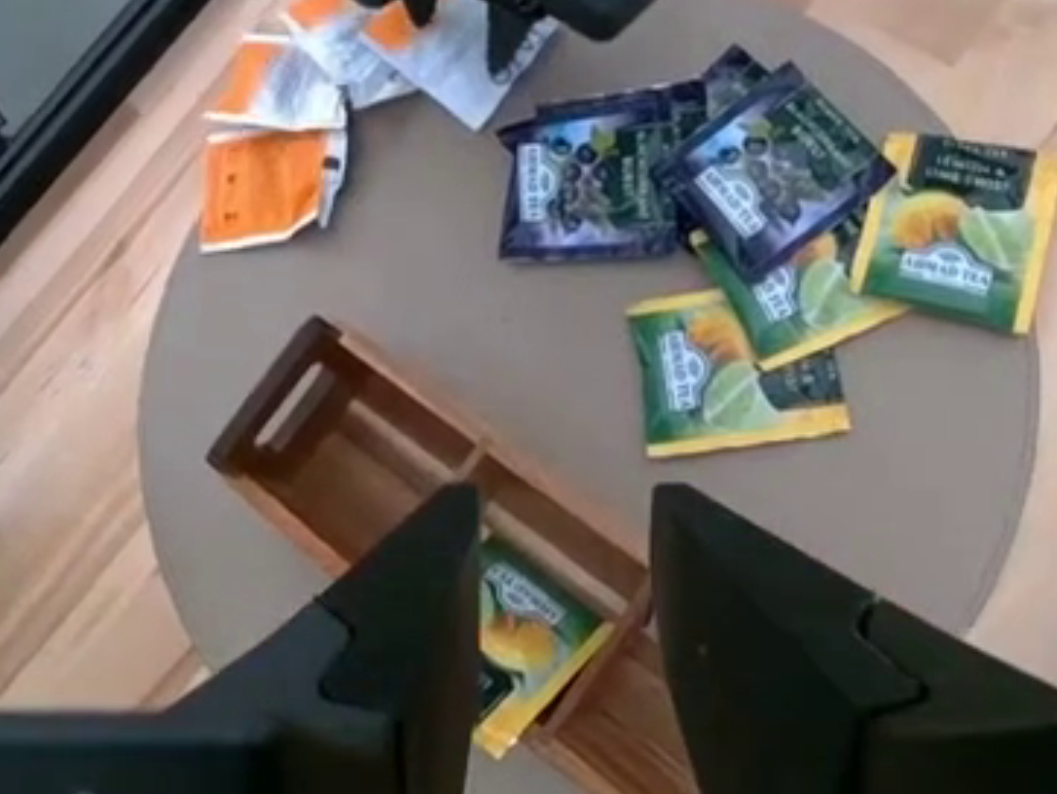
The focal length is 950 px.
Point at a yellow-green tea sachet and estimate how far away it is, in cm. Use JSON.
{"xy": [959, 223], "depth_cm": 36.0}
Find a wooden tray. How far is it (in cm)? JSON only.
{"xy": [343, 442], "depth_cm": 40.2}
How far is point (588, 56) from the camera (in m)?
0.433
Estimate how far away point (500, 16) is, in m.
0.394
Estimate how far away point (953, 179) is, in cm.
36.5
